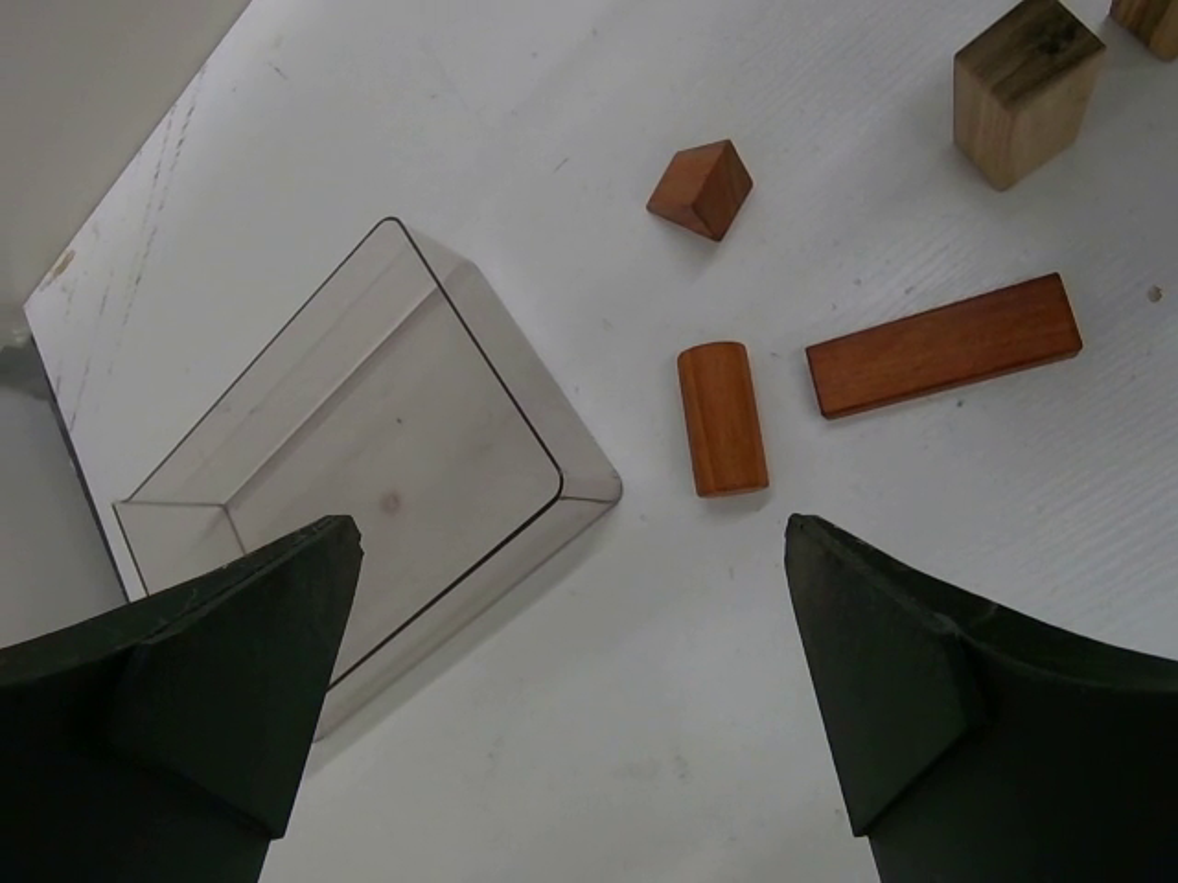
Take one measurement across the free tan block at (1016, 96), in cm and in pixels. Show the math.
Physical size ≈ 5.7 cm
Edge pixels: (957, 143), (1093, 36)
Size in the image = sqrt((1093 - 957)^2 + (143 - 36)^2) = 173 px
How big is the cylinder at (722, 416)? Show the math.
Physical size ≈ 6.0 cm
Edge pixels: (711, 345), (734, 494)
Size in the image = sqrt((734 - 711)^2 + (494 - 345)^2) = 151 px
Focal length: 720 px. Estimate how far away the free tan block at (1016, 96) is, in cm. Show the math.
Distance = focal length * physical size / size in the image = 720 * 5.7 / 173 = 23.7 cm
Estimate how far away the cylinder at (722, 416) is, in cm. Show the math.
Distance = focal length * physical size / size in the image = 720 * 6.0 / 151 = 28.6 cm
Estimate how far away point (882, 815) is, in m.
0.101
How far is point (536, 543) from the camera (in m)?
0.306
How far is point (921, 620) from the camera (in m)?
0.088
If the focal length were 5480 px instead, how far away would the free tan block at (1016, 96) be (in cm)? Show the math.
Distance = focal length * physical size / size in the image = 5480 * 5.7 / 173 = 180.6 cm
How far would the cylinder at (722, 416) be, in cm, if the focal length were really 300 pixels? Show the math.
Distance = focal length * physical size / size in the image = 300 * 6.0 / 151 = 11.9 cm
